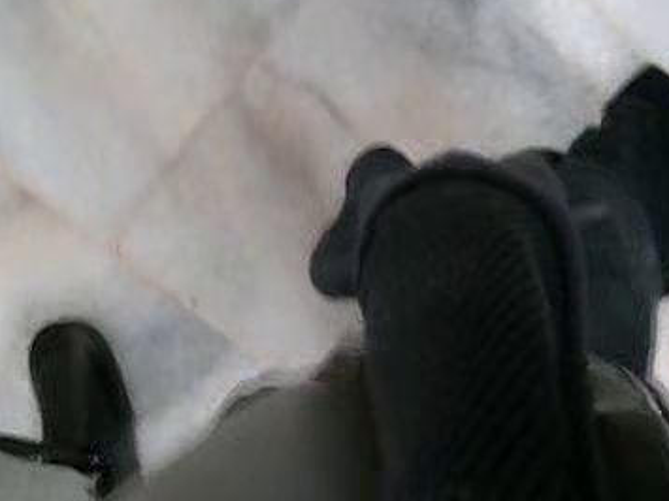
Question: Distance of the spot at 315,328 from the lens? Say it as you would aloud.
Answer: sixty-four centimetres

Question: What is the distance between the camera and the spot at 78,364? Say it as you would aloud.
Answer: sixty-four centimetres

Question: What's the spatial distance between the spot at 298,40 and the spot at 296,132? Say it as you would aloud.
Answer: eight centimetres

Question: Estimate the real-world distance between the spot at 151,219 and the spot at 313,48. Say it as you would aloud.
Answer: twenty centimetres

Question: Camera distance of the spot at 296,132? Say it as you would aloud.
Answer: sixty-five centimetres

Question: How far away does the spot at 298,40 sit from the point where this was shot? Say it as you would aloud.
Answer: sixty-five centimetres

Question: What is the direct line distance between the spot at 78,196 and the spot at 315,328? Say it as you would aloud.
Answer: twenty-three centimetres

